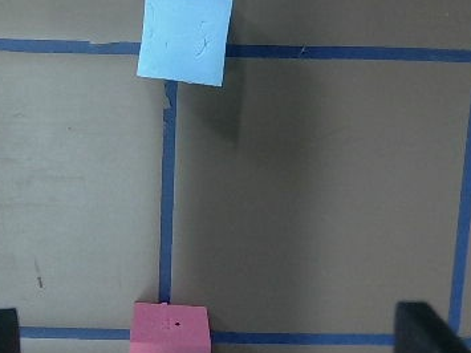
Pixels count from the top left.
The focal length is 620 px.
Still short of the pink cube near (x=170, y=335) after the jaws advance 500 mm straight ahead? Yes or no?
No

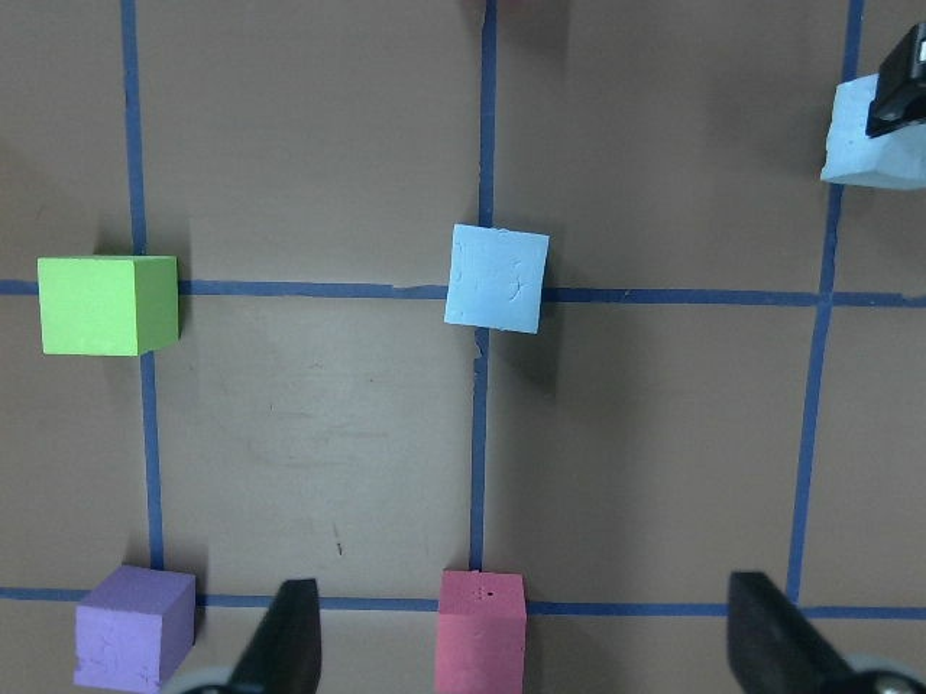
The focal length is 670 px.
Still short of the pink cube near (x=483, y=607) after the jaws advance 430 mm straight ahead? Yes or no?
No

